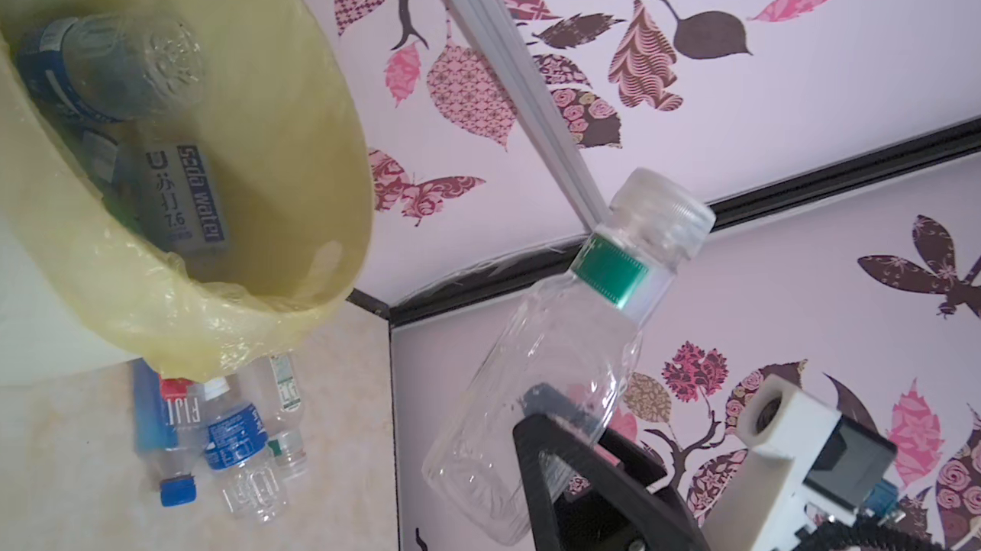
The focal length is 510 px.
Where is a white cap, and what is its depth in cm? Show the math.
Location: (648, 200)
Opposite edges: (618, 191), (709, 232)
Span in pixels = √((709 - 618)² + (232 - 191)²) = 100 px
Real span ≈ 3.9 cm
Distance from the camera = focal length × real span / span in pixels = 510 × 3.9 / 100 = 19.9 cm
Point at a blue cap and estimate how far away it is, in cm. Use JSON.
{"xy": [180, 489], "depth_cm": 49.1}
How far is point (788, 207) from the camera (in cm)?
72.9
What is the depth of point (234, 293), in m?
0.26
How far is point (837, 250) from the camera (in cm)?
69.6
